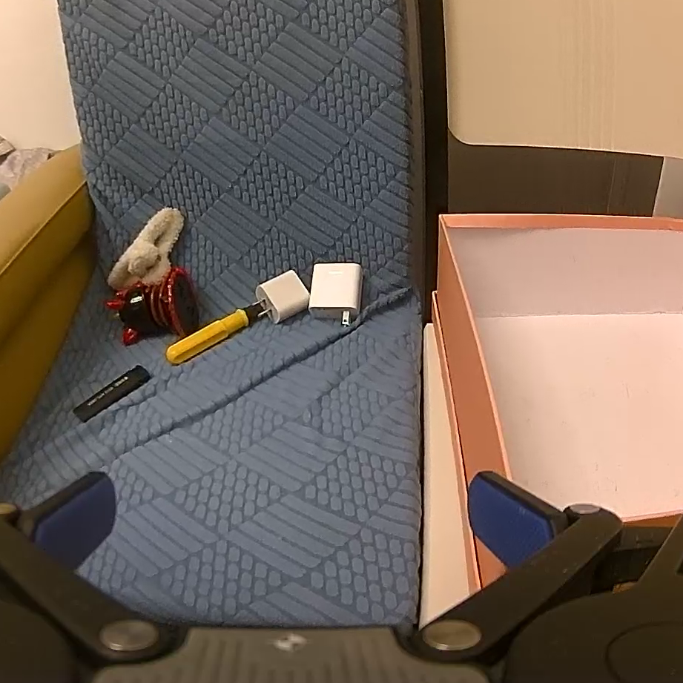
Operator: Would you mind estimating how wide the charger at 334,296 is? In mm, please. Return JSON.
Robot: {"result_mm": 52}
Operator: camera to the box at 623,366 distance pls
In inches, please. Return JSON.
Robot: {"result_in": 18.4}
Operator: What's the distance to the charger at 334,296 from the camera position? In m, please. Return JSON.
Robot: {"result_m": 0.564}
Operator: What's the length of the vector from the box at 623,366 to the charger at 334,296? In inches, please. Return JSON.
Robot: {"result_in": 12.2}
